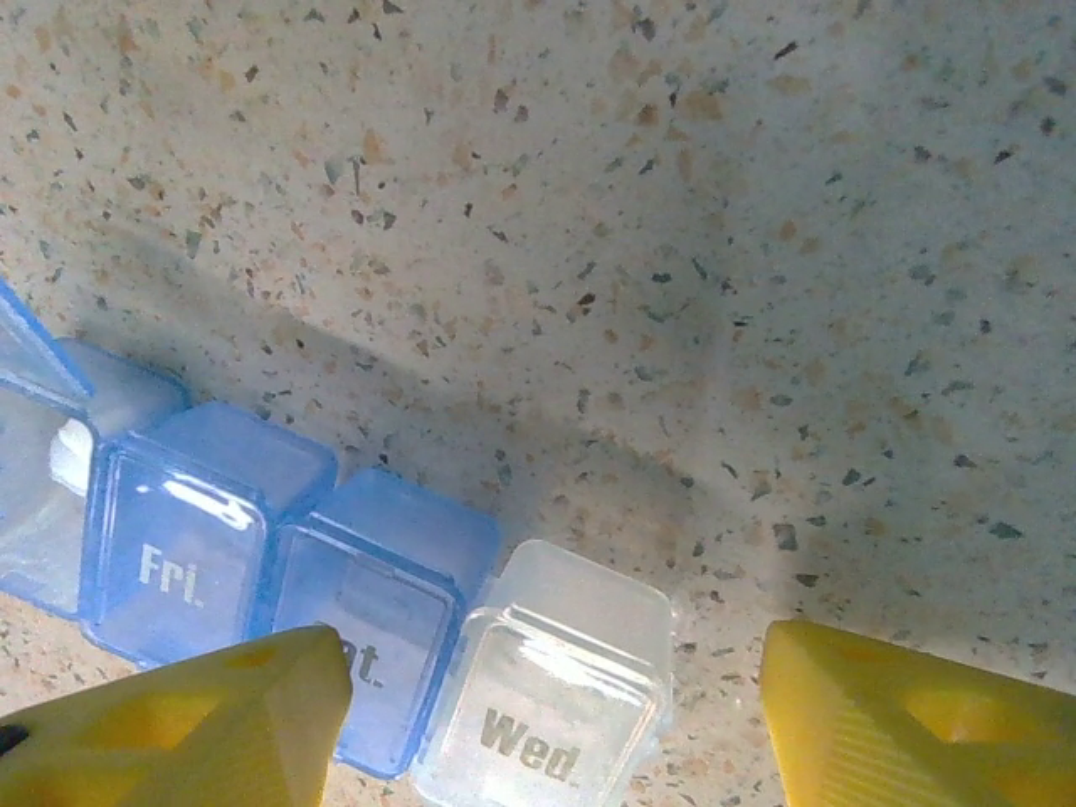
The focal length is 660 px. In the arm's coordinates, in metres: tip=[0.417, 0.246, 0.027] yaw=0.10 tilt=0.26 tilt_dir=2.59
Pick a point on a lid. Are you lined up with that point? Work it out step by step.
Lid: pixel (36, 362)
Where the gripper would land: (550, 654)
Gap right in the picture ≈ -0.073 m
Gap up in the picture ≈ 0.041 m
Picture right, in the arm's axes = (cos(yaw), sin(yaw)) = (cos(0.10), sin(0.10)) = (0.995, 0.100)
Picture up, in the arm's axes = (-sin(yaw), cos(yaw)) = (-0.100, 0.995)
Move = gap right × picture right + gap up × picture up = -0.073 × (0.995, 0.100) + 0.041 × (-0.100, 0.995) = (-0.077, 0.033) m
Target = tip + move = (0.417, 0.246) + (-0.077, 0.033) = (0.340, 0.279) m
Distance to move = √((-0.077)² + 0.033²) = 0.084 m
Lined up (within 0.02 m)? 0.084 ≥ 0.02, so no
